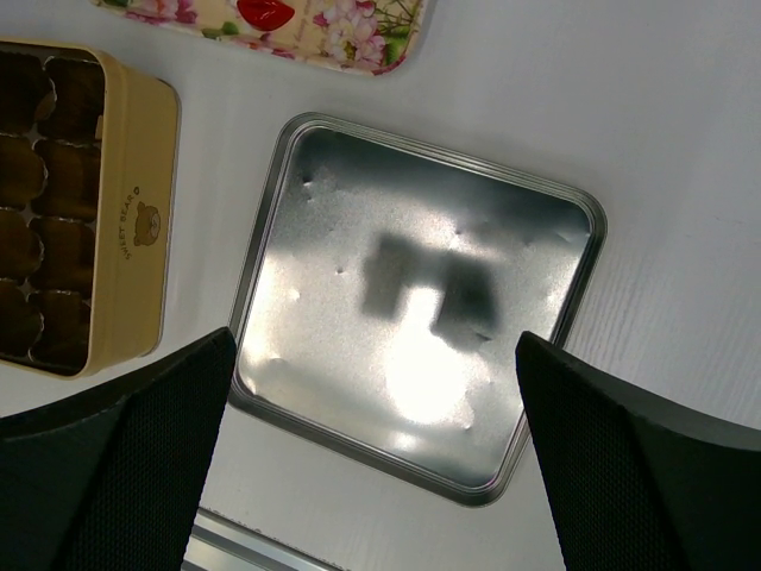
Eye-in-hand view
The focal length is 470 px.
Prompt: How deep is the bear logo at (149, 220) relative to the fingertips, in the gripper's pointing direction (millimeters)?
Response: 126mm

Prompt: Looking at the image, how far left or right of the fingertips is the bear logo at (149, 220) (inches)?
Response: 5.4in left

